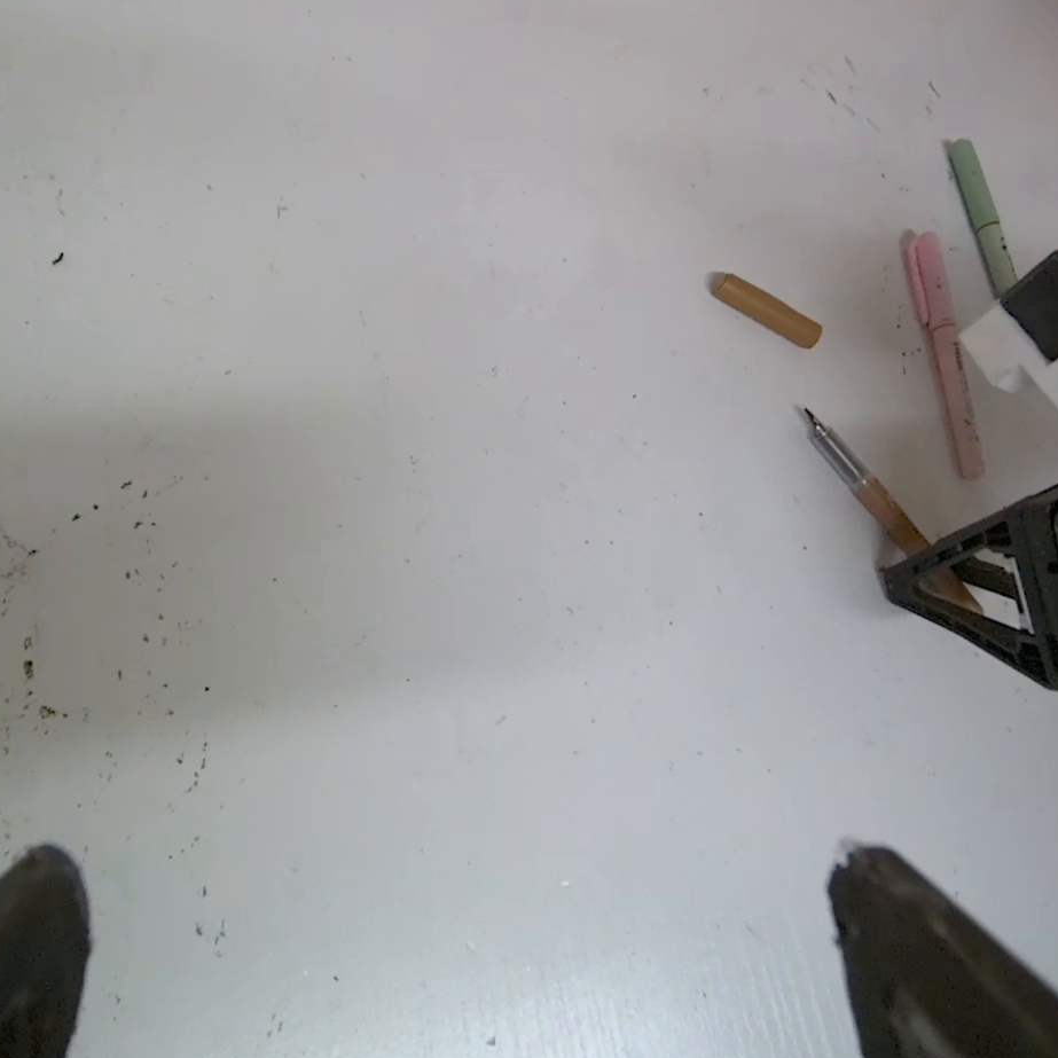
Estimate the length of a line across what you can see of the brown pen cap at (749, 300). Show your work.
Actual size ≈ 6.3 cm
Endpoints: (708, 276), (818, 340)
Size in pixels = sqrt((818 - 708)^2 + (340 - 276)^2) = 127 px
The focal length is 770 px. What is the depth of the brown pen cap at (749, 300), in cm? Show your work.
Distance = focal length * actual size / size in pixels = 770 * 6.3 / 127 = 38.2 cm
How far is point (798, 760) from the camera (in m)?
0.313
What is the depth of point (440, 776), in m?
0.266
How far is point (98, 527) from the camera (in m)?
0.255
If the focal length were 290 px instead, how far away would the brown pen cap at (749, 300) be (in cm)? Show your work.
Distance = focal length * actual size / size in pixels = 290 * 6.3 / 127 = 14.4 cm
